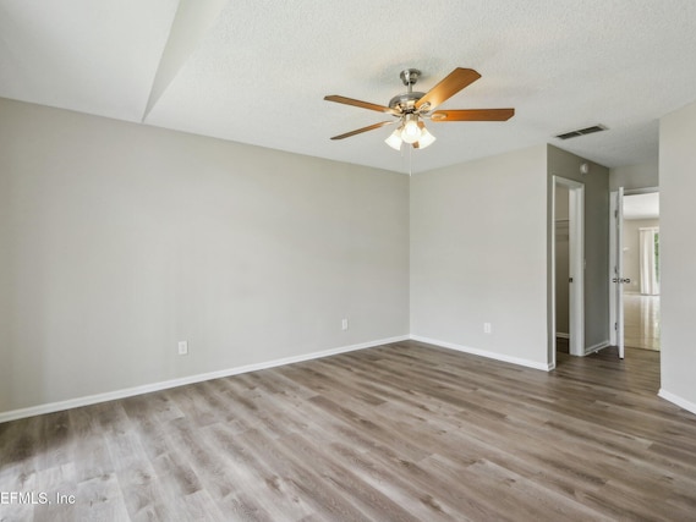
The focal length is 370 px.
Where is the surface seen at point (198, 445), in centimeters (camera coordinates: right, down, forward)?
(-99, 122, 242)

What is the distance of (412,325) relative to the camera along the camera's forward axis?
5.57 metres

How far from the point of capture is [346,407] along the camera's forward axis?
3.08 m

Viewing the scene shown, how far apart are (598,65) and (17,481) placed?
423cm

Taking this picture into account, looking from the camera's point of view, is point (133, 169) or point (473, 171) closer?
point (133, 169)

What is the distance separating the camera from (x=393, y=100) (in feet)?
7.98

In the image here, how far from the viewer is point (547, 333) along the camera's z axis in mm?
4114

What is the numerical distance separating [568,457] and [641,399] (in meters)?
1.53

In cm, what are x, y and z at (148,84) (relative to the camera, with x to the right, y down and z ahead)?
(-148, -130, 269)

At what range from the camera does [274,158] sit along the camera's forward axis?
4177 millimetres

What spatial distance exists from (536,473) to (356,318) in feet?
9.83

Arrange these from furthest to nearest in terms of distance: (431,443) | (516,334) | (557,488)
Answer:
(516,334) → (431,443) → (557,488)

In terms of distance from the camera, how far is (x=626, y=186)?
5.07 meters

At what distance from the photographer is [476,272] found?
4.78 meters

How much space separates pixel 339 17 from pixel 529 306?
3.59 meters

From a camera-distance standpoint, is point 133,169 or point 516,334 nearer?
point 133,169

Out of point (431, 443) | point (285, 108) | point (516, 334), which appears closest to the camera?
point (431, 443)

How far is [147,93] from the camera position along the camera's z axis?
280cm

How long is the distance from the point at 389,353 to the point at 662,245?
2.93m

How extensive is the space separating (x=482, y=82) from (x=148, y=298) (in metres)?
3.27

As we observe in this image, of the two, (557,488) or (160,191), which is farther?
(160,191)

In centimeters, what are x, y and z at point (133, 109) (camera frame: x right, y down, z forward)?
(-179, -127, 303)

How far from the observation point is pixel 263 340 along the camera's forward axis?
4.10 metres
